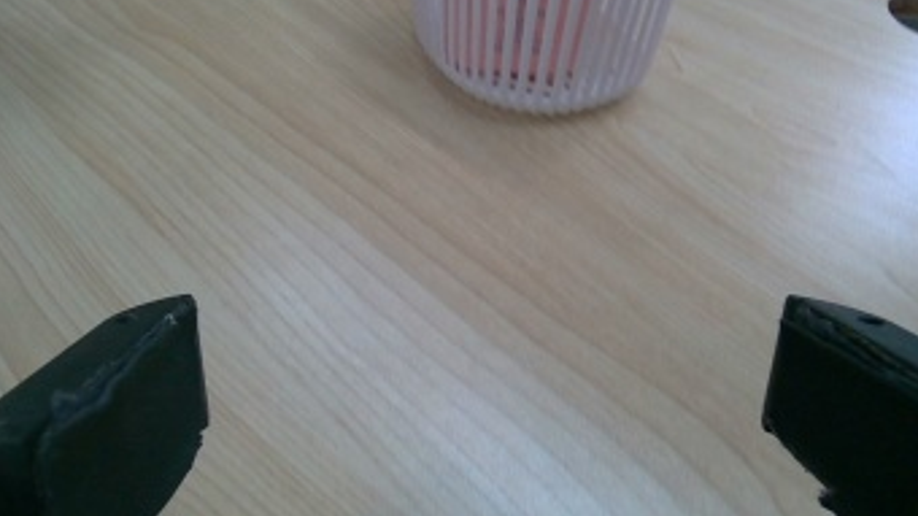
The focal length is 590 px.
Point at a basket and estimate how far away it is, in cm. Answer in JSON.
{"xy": [549, 22], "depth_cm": 21.4}
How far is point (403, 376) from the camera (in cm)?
19.3
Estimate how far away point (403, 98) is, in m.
0.270
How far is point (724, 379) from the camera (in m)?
0.190
